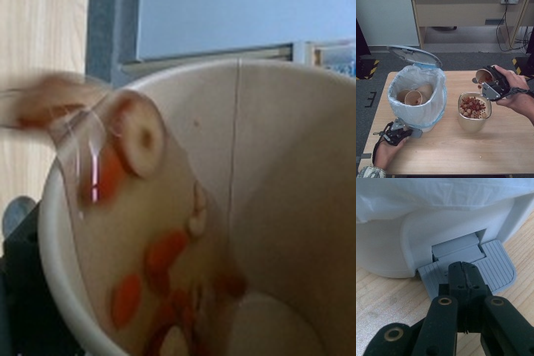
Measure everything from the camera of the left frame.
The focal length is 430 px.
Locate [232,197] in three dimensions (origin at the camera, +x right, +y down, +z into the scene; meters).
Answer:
(0.016, 0.005, 0.124)

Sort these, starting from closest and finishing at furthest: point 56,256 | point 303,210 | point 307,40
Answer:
point 56,256, point 303,210, point 307,40

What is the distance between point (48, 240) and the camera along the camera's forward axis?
68 millimetres

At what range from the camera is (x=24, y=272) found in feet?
0.243

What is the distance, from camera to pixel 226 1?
152.7cm

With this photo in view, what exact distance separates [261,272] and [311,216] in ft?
0.106

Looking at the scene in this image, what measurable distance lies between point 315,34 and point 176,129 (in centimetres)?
144.5

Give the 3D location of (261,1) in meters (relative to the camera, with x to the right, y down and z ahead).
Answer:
(0.296, -0.621, 1.468)

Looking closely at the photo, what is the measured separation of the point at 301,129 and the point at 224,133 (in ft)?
0.063

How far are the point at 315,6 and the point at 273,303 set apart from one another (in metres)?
1.452

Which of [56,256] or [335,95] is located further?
[335,95]

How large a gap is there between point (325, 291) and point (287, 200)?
0.092ft

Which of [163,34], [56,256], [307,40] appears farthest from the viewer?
[163,34]

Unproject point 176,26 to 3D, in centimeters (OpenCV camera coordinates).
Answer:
(-0.1, -57.4, 161.4)

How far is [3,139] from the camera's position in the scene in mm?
391

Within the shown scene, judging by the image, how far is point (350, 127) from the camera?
0.093m

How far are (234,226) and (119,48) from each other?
168.0 centimetres

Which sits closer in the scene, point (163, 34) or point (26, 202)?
point (26, 202)

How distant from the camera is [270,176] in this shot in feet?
0.390

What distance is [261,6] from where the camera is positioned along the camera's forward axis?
1.468 m

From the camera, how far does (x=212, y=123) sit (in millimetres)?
104

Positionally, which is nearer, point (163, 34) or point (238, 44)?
point (238, 44)

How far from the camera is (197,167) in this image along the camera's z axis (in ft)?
0.368
